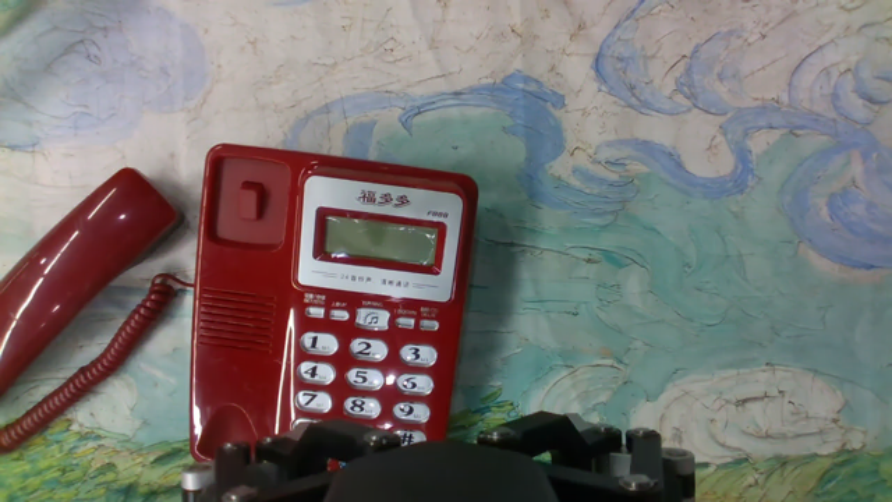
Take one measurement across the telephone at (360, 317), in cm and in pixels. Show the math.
Real size: about 15.8 cm
Edge pixels: (195, 300), (460, 328)
Size in the image = sqrt((460 - 195)^2 + (328 - 300)^2) = 266 px
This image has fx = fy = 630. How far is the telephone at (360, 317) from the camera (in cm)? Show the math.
Distance from the camera = focal length * real size / size in the image = 630 * 15.8 / 266 = 37.4 cm
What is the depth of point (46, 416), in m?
0.405
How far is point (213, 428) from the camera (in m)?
0.386
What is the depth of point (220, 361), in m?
0.378
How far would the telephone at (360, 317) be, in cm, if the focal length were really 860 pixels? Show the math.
Distance from the camera = focal length * real size / size in the image = 860 * 15.8 / 266 = 51.1 cm
